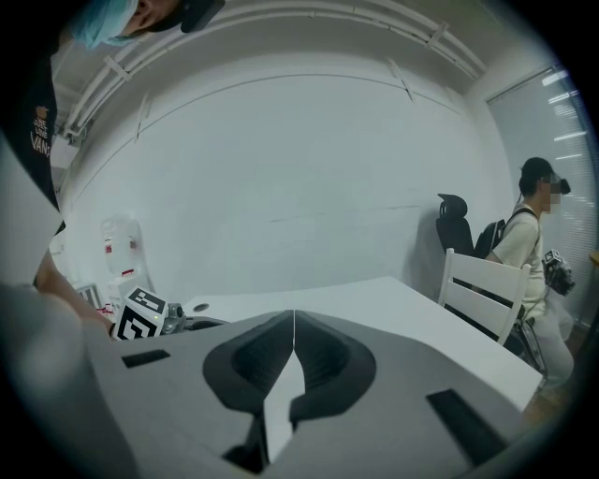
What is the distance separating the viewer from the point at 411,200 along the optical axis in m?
0.785

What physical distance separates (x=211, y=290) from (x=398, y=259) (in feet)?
4.162

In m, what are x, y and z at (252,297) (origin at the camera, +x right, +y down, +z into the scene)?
(-0.187, 0.239, 0.547)

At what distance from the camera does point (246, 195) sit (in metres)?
0.771

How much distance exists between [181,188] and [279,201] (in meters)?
0.686

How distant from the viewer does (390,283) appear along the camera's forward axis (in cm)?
49.5

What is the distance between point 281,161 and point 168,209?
0.841 m

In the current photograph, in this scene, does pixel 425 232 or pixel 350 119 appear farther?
pixel 425 232

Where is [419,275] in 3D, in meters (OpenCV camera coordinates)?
(0.910, 0.262, 0.844)

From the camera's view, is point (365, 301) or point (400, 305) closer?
point (400, 305)

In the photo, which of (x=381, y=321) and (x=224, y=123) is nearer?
(x=381, y=321)

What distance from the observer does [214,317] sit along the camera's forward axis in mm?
411

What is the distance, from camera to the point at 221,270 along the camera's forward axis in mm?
816

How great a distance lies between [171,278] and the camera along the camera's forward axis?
0.820m

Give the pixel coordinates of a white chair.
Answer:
[483,299]

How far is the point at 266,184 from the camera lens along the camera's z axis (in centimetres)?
76.7

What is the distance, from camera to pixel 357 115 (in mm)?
723

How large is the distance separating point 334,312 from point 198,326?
13.89 inches
